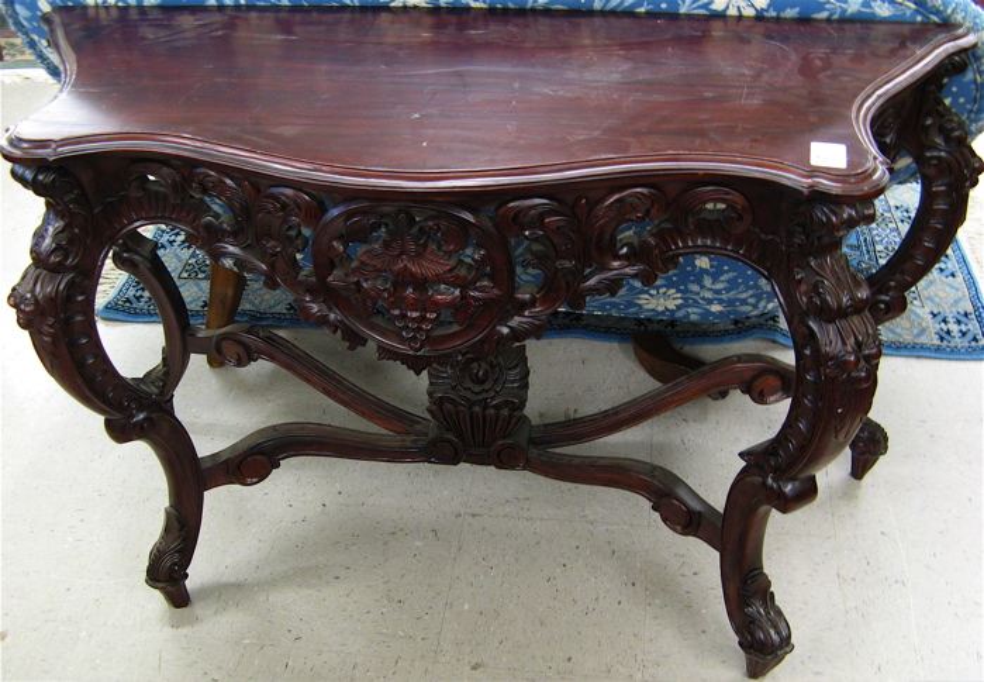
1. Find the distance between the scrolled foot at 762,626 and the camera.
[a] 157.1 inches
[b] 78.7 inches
b
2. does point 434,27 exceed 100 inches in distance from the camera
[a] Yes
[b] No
b
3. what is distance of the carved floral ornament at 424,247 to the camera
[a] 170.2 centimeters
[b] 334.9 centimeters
a
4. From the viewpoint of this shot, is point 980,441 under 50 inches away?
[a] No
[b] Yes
a
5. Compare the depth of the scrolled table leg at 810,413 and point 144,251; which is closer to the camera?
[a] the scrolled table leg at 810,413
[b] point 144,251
a
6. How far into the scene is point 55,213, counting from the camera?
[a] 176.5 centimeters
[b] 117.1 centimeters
a
